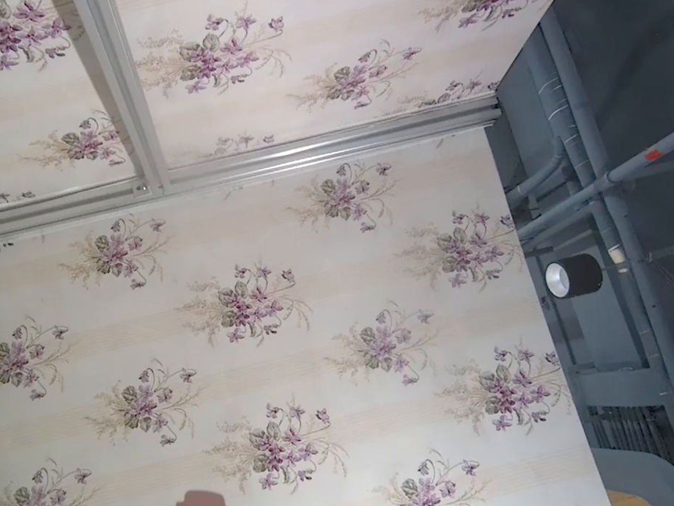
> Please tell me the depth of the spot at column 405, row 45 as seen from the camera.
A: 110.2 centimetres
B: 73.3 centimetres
B
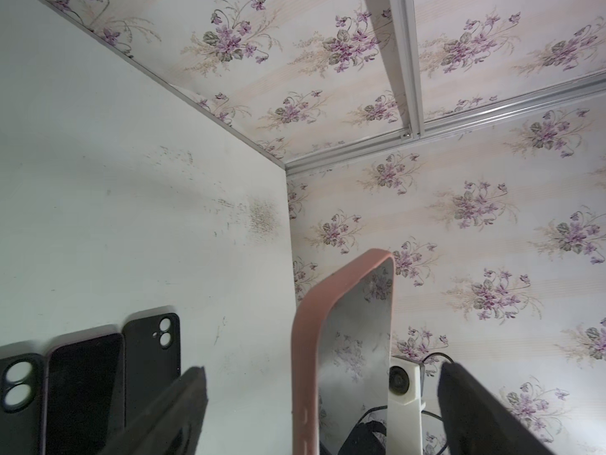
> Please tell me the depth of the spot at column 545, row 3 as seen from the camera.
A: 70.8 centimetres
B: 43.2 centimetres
B
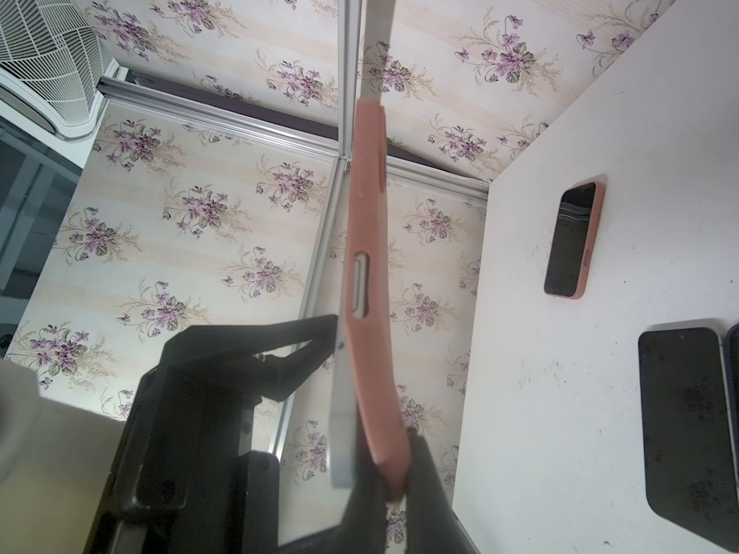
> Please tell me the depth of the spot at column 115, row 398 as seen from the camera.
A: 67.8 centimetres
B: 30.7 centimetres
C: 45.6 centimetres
A
